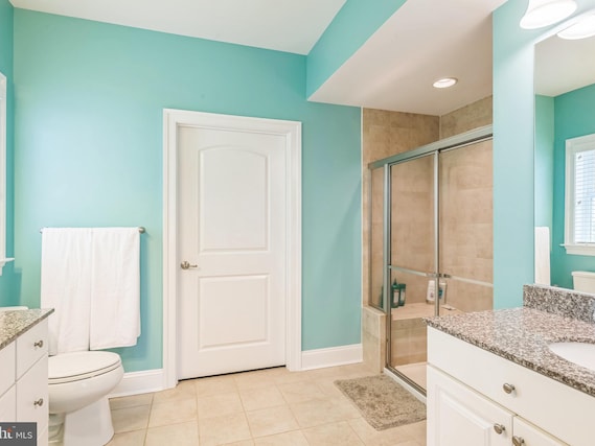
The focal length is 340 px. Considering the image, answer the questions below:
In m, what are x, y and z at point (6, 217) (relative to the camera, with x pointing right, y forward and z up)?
(-1.79, 2.10, 0.03)

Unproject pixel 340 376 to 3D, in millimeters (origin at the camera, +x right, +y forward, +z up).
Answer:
(338, 2672, -1209)

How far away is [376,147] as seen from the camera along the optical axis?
3008mm

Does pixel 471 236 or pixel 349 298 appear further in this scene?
pixel 349 298

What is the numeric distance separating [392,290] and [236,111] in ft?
6.14

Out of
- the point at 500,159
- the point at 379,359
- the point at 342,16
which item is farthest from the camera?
the point at 379,359

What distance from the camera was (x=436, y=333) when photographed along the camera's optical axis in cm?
126

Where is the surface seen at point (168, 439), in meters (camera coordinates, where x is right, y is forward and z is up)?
(-0.71, 1.89, -1.20)

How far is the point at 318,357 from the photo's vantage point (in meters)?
2.83

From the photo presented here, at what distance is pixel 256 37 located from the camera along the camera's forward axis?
99.2 inches

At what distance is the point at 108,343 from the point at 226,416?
0.92m

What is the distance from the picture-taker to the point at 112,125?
2344mm

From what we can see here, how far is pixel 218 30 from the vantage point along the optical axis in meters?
2.44

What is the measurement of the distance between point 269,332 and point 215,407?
712 millimetres

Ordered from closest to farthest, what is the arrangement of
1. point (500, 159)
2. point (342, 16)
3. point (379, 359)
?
1. point (500, 159)
2. point (342, 16)
3. point (379, 359)

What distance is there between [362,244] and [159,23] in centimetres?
227

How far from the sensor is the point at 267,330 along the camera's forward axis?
9.10ft

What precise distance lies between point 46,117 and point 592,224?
298 centimetres

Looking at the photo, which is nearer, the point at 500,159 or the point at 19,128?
the point at 500,159

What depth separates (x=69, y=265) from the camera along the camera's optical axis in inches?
86.8

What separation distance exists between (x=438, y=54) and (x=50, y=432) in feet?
10.1

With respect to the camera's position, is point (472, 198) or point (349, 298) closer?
point (472, 198)

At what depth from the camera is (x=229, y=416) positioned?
2.11m
